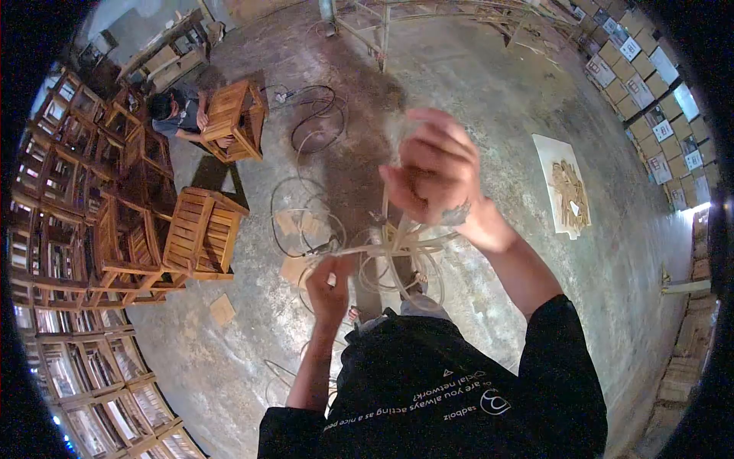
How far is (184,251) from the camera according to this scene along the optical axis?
1021 millimetres

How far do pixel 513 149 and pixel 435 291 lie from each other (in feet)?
4.50

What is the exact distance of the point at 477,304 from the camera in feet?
4.54

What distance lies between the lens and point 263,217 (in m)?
1.49

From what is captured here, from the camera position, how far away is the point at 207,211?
3.465 feet

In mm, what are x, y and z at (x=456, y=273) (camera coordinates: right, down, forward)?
(583, 215, 1443)

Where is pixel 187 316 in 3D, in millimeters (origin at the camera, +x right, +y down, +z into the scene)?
(-1319, 561, 1296)

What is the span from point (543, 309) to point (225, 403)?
192.4cm

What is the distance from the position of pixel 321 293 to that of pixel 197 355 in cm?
166.8

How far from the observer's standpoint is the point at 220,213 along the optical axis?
4.525 feet

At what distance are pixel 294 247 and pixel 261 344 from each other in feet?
2.29

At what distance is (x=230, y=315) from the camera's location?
135.9 cm

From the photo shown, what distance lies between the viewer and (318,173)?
5.049ft

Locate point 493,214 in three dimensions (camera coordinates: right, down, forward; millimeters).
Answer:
(146, -31, 243)

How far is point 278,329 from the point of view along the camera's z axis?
137.4 cm

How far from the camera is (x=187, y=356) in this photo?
1226 millimetres
